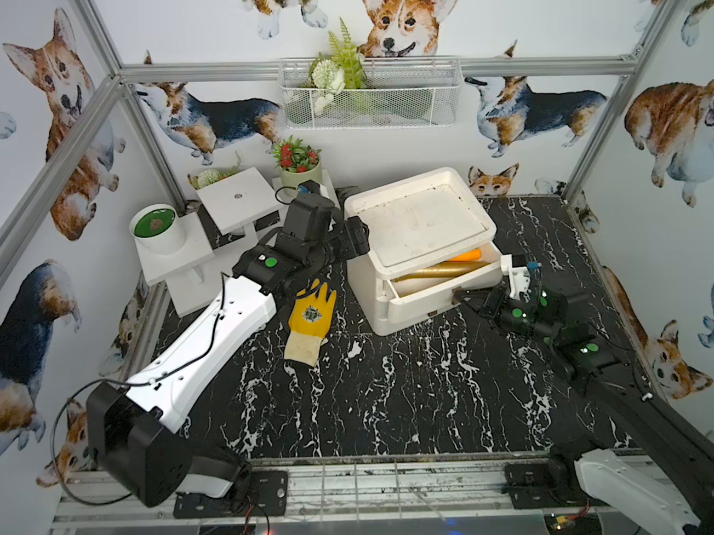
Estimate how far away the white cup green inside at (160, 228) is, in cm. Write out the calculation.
Actual span ≈ 9.8 cm
Edges: (143, 246), (177, 211)
Span in the image = √((177 − 143)² + (246 − 211)²) = 49 px
Focal length ≈ 410 px
Distance from the camera = focal length × actual span / span in the image = 410 × 9.8 / 49 = 82.0 cm
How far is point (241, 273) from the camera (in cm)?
52.4
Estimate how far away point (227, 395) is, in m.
0.871
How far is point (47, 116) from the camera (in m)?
0.741
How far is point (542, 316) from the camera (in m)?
0.654
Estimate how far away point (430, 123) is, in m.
0.924
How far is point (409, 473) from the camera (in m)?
0.782
